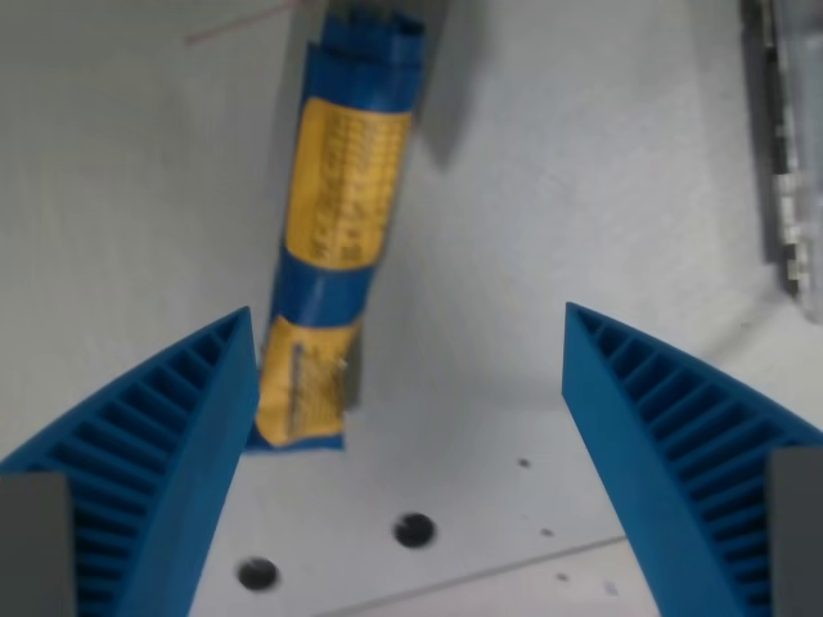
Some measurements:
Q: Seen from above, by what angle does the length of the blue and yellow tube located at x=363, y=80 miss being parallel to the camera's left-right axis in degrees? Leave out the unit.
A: 78
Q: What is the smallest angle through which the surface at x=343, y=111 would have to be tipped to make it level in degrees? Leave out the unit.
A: 25
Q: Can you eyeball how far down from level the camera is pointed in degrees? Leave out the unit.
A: 66
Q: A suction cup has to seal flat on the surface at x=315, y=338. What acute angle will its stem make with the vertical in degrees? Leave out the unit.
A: 9
